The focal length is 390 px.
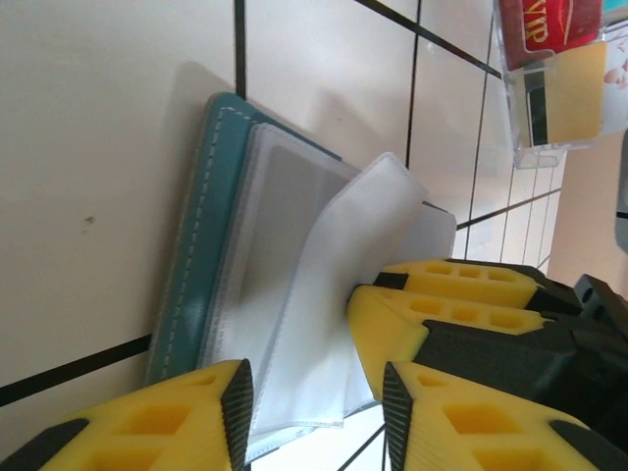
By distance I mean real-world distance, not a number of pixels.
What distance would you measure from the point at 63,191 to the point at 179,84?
0.035 meters

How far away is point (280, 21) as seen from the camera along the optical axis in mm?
110

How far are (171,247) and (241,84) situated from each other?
0.047 m

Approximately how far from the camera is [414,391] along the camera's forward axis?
7.3 cm

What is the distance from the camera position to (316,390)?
0.454 feet

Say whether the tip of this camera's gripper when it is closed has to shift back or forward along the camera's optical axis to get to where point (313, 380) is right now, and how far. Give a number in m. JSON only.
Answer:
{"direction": "forward", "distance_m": 0.042}

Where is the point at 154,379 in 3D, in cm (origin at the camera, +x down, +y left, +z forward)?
(3.4, 3.8, 9.3)

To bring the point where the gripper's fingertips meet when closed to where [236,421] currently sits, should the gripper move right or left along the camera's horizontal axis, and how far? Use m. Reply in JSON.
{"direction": "left", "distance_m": 0.017}

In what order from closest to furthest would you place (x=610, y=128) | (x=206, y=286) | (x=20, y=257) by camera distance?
(x=20, y=257) → (x=206, y=286) → (x=610, y=128)

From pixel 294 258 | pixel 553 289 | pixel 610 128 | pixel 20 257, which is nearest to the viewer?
pixel 20 257

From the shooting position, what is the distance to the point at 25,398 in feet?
0.251

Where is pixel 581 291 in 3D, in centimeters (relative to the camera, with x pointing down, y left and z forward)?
(2.1, -10.5, 15.0)

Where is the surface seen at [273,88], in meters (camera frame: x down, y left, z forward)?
(-0.043, 0.011, 0.112)

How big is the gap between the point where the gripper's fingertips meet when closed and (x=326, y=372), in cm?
5.0

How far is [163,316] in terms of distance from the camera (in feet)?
0.303

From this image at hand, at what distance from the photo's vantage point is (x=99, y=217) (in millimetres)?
81

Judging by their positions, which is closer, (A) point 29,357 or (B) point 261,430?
(A) point 29,357

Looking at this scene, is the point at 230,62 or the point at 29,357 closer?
the point at 29,357

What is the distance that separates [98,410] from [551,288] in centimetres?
14.9

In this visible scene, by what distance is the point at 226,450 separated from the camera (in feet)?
0.231

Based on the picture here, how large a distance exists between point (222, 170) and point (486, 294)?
0.109 metres

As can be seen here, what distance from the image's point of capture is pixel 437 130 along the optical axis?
0.202 meters

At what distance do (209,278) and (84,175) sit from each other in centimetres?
3.5

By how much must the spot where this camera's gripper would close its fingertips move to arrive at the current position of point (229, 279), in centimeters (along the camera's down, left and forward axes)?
(-2.4, 2.2, 0.4)

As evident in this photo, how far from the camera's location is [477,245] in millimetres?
289

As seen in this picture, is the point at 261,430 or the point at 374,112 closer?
the point at 261,430

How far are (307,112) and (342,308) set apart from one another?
7.0cm
